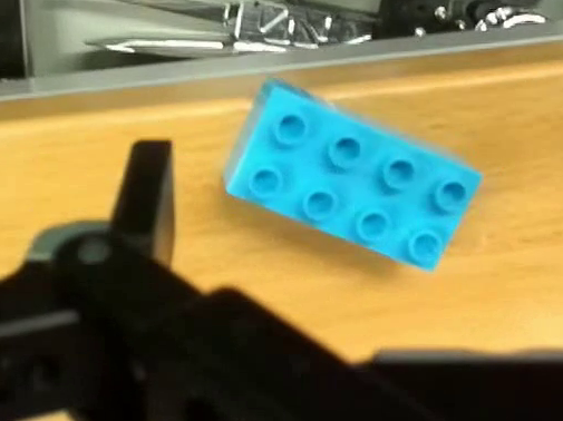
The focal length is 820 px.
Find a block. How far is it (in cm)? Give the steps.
Position in the image: (352, 177)
Endpoints: (328, 234), (375, 125)
Apparent size = √((375 − 328)² + (234 − 125)²) = 119 px
Real size ≈ 3.3 cm
Distance from the camera = focal length × real size / apparent size = 820 × 3.3 / 119 = 22.7 cm
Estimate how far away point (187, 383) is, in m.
0.089
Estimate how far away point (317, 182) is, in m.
0.222
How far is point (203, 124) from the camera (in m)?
0.235
